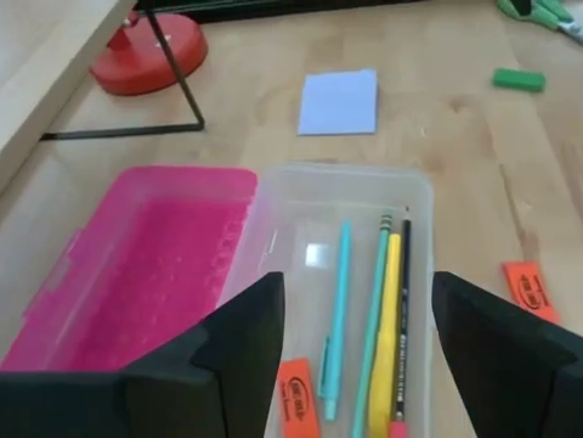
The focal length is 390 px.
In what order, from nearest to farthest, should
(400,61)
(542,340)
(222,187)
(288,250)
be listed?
(542,340) → (288,250) → (222,187) → (400,61)

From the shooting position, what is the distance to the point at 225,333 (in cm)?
7.2

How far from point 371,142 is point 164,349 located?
0.32m

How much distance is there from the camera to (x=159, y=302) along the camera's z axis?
11.80 inches

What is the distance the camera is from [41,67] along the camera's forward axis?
0.25m

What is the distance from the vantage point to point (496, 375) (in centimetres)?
7.2

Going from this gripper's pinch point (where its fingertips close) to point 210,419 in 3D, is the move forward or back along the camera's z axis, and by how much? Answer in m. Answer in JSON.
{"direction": "back", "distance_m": 0.050}

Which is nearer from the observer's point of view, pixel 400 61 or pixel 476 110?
pixel 476 110

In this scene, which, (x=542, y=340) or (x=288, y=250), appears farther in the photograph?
(x=288, y=250)

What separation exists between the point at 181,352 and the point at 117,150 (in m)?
0.41

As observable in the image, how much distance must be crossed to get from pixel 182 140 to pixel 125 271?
0.508 feet

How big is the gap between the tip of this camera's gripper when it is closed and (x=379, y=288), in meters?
0.16

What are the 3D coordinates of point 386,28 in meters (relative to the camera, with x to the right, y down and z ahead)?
(0.117, -0.233, 0.474)

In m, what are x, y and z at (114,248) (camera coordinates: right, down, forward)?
(-0.143, 0.024, 0.333)

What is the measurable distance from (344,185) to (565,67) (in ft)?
0.90

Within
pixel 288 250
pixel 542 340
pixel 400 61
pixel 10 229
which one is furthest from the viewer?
pixel 400 61

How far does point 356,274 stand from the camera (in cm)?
28.0

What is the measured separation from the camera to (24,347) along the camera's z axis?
0.927ft

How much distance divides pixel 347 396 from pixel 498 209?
0.586 ft

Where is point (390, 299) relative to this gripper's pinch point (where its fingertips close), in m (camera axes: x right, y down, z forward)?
(0.045, 0.033, 0.144)

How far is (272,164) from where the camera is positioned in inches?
14.52

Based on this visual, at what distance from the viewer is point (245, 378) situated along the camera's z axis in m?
0.07

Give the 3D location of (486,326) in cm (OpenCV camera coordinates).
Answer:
(3.9, 2.1, 7.4)

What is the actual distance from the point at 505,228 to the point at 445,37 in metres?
0.27

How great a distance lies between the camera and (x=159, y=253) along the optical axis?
12.91 inches

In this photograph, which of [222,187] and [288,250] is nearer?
[288,250]

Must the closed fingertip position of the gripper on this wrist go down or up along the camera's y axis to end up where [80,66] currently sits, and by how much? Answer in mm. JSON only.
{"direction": "up", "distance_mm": 116}
